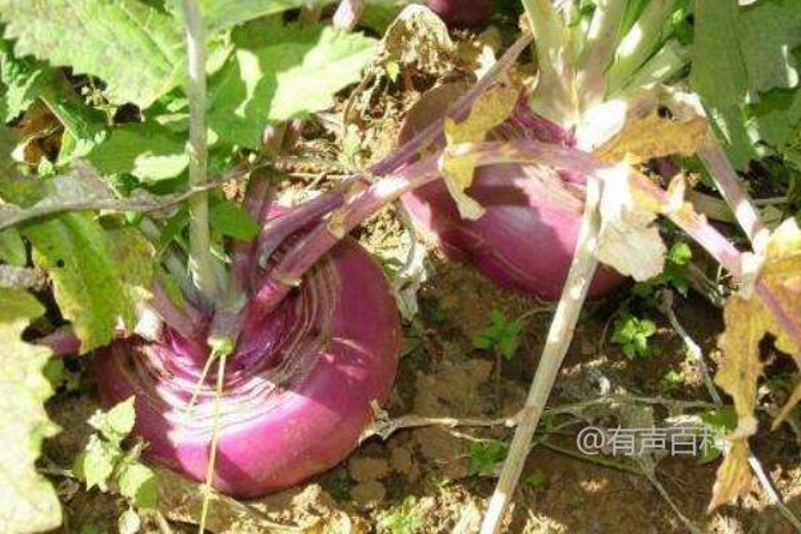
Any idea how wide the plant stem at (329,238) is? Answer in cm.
roughly 1.0 cm
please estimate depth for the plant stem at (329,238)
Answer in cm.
roughly 71.2 cm
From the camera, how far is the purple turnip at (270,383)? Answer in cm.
roughly 74.7 cm
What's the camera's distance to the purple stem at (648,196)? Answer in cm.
roughly 60.3 cm
